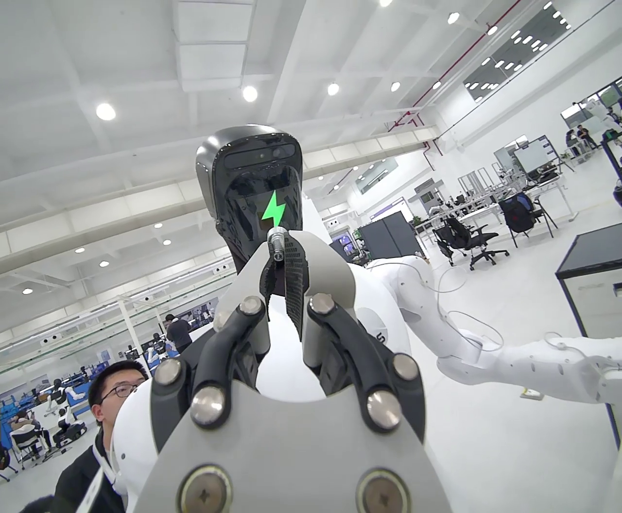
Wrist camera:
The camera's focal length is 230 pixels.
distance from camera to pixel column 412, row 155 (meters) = 6.99
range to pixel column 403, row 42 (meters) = 4.30
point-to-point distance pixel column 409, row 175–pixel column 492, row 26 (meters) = 3.75
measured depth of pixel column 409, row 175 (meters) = 6.82
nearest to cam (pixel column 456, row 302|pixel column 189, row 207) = pixel column 456, row 302
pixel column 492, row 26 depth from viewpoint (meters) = 4.41
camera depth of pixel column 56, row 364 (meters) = 5.31
